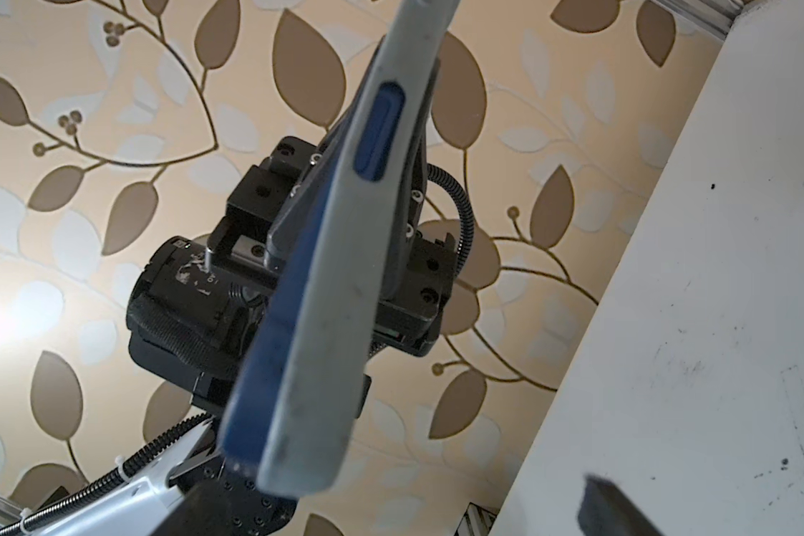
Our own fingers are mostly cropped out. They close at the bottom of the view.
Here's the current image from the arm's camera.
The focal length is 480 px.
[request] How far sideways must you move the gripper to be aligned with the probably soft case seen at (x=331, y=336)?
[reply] left 1.0 centimetres
